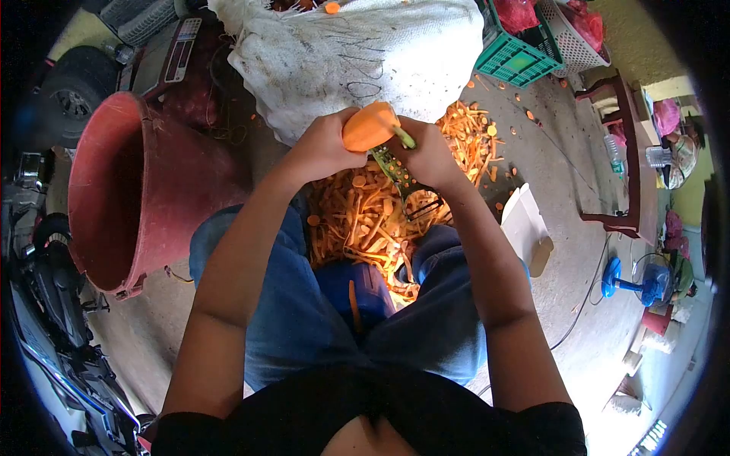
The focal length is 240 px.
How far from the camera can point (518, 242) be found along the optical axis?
0.788m

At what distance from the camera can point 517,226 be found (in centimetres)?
79.2

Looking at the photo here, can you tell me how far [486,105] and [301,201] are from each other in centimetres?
83.0

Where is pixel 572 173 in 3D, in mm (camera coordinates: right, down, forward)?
(1085, -306, 816)

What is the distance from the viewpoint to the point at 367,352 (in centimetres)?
39.9

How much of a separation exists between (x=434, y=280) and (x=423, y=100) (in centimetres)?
34.5

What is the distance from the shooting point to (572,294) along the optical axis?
87.3 cm

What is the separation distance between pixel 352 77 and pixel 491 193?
0.736 meters

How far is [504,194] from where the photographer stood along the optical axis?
808mm

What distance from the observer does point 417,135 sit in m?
0.249

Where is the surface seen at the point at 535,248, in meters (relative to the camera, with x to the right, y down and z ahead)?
(0.756, 0.070, 0.817)

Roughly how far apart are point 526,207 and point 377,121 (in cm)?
89.0

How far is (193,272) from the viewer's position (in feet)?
0.915

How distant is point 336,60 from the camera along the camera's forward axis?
0.892 feet

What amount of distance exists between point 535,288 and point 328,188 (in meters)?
1.032

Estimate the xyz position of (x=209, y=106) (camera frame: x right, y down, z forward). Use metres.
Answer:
(-0.569, -0.468, 0.635)

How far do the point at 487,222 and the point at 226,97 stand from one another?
0.952 metres

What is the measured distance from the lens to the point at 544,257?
785 millimetres
